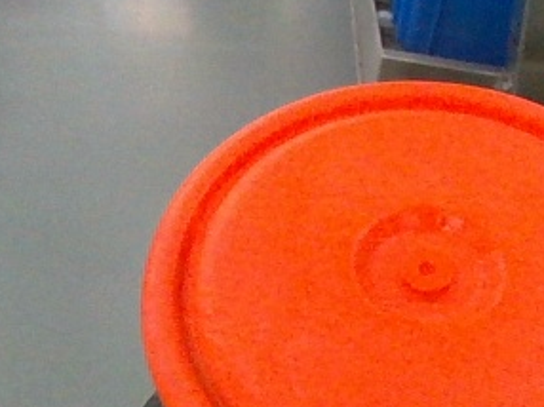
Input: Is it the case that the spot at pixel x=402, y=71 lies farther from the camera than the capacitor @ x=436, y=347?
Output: yes
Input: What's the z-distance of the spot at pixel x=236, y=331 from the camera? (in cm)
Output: 6.3 centimetres
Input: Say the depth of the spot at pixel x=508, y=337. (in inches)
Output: 2.4 inches
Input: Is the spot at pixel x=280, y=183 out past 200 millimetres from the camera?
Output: no
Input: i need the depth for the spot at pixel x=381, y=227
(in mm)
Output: 66 millimetres
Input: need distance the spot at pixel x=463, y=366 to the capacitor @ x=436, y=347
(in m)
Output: 0.003 metres
